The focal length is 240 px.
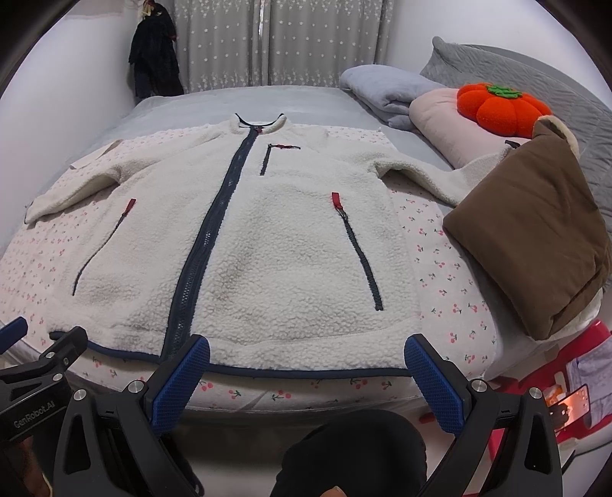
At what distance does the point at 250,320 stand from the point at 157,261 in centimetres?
14.1

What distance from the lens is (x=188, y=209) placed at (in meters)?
0.304

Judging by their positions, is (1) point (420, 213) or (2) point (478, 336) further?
(1) point (420, 213)

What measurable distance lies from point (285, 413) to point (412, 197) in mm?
407

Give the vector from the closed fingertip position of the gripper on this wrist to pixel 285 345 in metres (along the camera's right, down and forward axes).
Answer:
(-0.022, 0.031, 0.075)

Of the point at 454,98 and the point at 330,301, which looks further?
the point at 454,98

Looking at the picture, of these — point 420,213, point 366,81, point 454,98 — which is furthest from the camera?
point 366,81

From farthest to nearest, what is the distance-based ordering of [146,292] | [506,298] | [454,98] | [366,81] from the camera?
[366,81]
[454,98]
[506,298]
[146,292]

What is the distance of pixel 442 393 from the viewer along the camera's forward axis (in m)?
0.071

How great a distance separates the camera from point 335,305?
0.233 m

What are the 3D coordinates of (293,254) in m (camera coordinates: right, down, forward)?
(-0.018, -0.019, 0.271)

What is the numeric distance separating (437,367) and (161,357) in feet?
0.721

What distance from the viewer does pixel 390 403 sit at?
0.216 metres

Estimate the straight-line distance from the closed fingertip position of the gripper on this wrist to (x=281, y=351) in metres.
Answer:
0.083

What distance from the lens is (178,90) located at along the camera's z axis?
1596 mm

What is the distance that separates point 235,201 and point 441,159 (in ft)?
2.051

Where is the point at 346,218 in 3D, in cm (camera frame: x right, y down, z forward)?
(5.2, -7.1, 31.6)

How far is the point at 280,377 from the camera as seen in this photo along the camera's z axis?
0.189 meters

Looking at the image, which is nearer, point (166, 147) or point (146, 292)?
point (146, 292)

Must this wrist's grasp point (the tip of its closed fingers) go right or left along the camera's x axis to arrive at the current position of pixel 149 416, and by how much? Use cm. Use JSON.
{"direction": "left", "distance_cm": 5.5}

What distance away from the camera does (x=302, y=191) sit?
0.347 meters

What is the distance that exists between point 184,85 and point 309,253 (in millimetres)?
2595

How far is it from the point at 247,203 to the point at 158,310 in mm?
188

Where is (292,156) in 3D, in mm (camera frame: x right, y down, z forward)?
(-28, -203, 388)

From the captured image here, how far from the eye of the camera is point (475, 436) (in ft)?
0.139

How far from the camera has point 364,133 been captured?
2.037 ft

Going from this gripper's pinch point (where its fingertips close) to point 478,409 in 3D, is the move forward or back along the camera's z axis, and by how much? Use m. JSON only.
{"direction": "back", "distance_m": 0.077}
